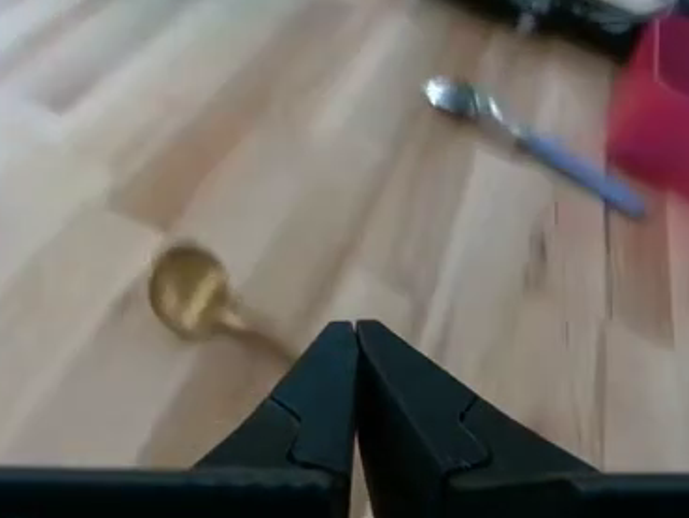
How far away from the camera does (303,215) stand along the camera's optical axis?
1.066 feet

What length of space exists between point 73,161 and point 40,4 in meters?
0.151

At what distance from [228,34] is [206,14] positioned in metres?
0.028

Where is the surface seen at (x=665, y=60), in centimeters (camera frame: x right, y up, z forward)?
(24.1, 15.0, 46.7)

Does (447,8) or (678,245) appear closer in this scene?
(678,245)

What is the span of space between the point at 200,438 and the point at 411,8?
40.7cm

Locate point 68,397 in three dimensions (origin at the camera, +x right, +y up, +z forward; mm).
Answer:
(-108, -54, 229)

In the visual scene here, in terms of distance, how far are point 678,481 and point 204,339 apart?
240 mm

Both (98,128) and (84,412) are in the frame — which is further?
(98,128)

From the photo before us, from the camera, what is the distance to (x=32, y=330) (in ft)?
0.793

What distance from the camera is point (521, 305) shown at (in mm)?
326

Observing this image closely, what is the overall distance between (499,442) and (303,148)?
308 millimetres

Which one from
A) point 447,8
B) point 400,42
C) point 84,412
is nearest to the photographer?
point 84,412

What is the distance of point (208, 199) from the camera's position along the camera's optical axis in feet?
1.027

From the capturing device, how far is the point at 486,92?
0.451 m

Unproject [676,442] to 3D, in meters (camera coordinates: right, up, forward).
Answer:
(0.157, -0.087, 0.298)

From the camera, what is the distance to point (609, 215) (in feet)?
1.304

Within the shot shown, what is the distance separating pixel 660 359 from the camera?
0.329 m

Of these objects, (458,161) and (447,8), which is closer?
(458,161)

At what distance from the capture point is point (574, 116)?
46.3 cm

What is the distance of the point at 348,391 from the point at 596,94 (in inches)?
19.22

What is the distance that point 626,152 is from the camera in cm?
42.7

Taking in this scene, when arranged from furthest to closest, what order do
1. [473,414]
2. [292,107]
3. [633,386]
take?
[292,107]
[633,386]
[473,414]
